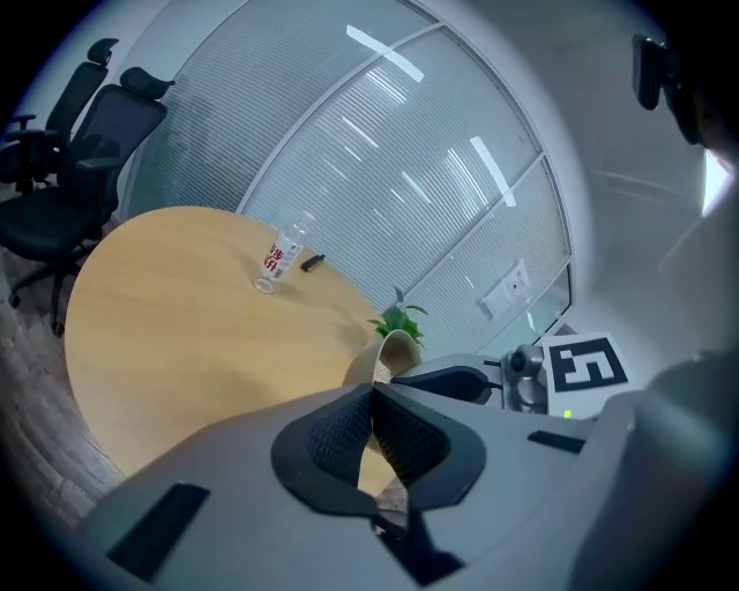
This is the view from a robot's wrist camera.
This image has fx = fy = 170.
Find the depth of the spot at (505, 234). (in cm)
Approximately 98.9 cm

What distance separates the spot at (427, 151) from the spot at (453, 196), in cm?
Approximately 29.5 cm

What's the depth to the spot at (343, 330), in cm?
Approximately 55.3 cm

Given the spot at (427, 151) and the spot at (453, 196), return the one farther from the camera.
The spot at (453, 196)

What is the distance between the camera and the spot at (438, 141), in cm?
Approximately 74.3 cm

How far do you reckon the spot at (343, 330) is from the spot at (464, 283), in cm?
Approximately 94.8 cm

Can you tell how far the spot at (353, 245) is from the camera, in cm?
Approximately 94.9 cm

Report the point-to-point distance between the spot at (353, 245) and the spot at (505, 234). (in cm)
Approximately 103.2 cm

